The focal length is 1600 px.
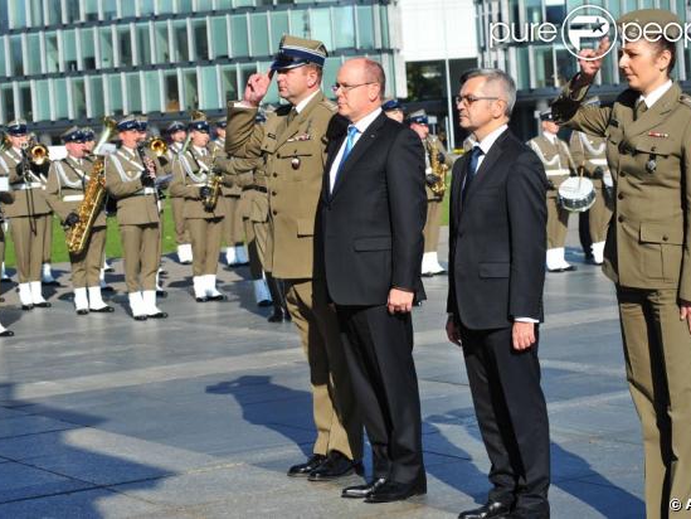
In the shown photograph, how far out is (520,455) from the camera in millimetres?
6945

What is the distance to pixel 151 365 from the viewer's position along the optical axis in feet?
44.8

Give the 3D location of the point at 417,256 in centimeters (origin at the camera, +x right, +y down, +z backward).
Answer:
(34, -1, -755)

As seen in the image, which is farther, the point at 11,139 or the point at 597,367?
the point at 11,139

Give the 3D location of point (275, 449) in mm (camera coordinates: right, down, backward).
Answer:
(-405, 1087, -9174)

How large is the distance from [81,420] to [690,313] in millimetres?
5531

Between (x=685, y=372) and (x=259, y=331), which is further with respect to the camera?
(x=259, y=331)

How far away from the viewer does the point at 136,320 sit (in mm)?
18139

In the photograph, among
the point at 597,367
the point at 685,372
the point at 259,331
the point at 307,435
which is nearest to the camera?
the point at 685,372

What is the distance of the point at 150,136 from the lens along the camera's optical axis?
22751 millimetres

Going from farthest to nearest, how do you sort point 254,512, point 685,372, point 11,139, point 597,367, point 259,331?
1. point 11,139
2. point 259,331
3. point 597,367
4. point 254,512
5. point 685,372

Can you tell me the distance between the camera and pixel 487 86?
6.97 meters

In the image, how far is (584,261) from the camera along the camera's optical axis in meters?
22.7

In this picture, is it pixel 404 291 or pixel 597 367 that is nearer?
pixel 404 291

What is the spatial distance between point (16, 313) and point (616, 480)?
44.5ft

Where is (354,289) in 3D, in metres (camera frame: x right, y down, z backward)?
(0.04, 0.14, -7.65)

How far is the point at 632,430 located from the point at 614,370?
2.47 meters

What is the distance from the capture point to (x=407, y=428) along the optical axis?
7705mm

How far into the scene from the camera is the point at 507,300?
22.6 ft

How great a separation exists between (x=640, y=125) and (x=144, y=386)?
6791mm

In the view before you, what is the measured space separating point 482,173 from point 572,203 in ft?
46.2

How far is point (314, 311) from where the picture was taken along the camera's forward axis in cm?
834

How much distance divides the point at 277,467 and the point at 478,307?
210cm
